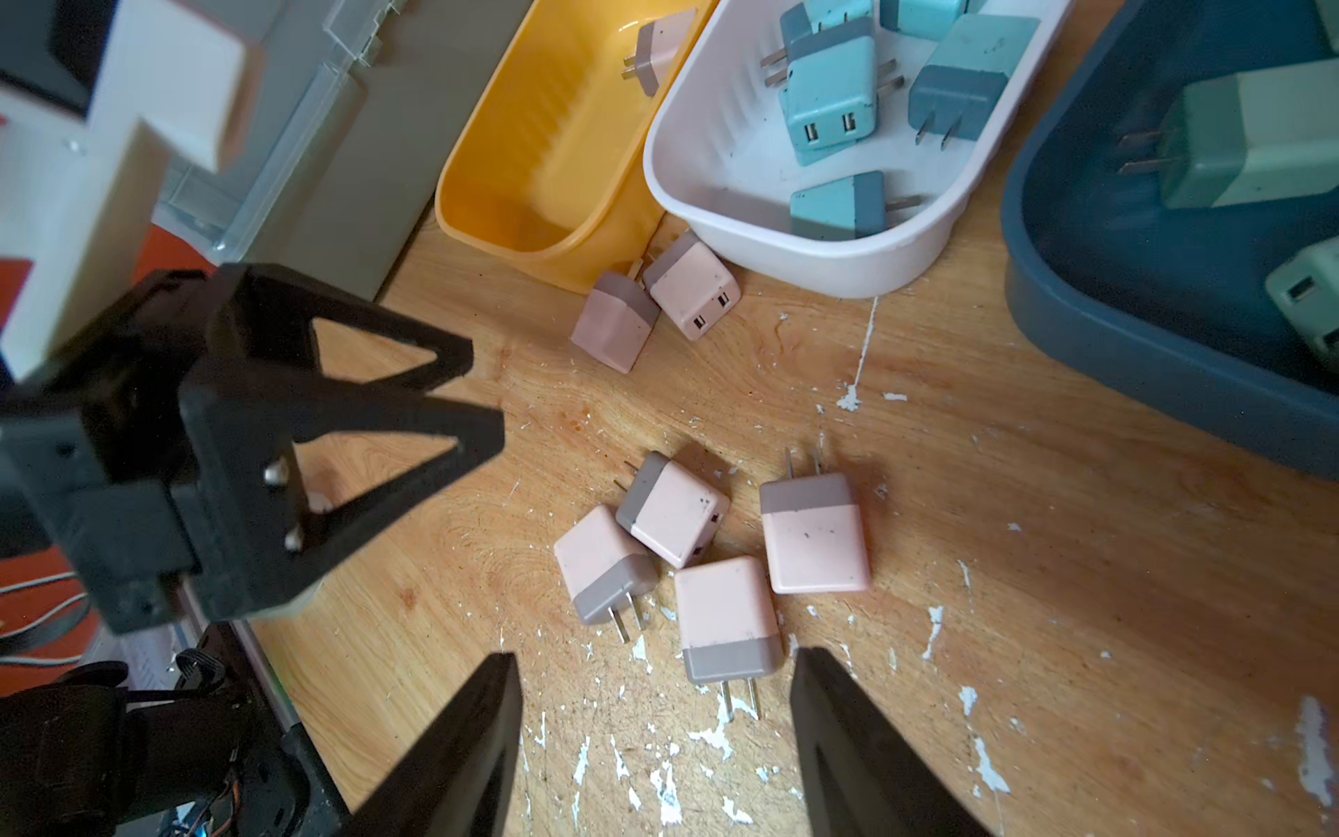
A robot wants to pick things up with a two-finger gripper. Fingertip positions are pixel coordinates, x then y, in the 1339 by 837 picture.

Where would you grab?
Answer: [[806, 447], [855, 635]]

